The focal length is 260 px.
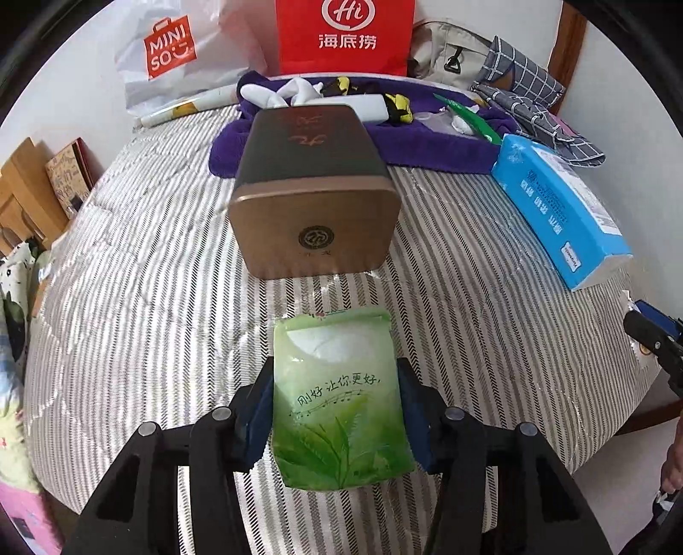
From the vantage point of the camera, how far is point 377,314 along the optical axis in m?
0.113

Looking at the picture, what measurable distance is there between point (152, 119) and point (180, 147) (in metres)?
0.154

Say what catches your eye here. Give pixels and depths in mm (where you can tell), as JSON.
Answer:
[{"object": "white plastic bag", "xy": [170, 55]}, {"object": "striped cover", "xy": [127, 278], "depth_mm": 152}, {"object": "brown box", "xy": [315, 214], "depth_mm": 115}, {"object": "green tissue pack", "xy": [336, 384], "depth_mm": 96}, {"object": "purple towel", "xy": [426, 145], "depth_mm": 199}, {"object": "red paper bag", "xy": [346, 34]}]

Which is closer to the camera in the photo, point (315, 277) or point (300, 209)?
point (300, 209)

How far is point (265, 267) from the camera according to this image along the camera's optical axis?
0.464 feet

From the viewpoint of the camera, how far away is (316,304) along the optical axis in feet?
0.485

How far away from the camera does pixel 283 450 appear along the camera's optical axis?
0.087 m

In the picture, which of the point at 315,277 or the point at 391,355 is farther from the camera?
the point at 315,277

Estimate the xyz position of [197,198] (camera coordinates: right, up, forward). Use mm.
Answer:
(-122, 85, 193)

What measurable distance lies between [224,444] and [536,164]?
0.284 metres

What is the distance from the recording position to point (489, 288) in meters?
0.158

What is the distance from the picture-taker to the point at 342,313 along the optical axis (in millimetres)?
113

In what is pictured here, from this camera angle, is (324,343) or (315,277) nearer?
(324,343)

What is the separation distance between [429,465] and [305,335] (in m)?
0.068

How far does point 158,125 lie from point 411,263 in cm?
45.6

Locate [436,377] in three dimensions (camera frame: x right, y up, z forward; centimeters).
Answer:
(5.4, -4.3, 13.0)

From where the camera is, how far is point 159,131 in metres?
0.278

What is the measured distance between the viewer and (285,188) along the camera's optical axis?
103 mm
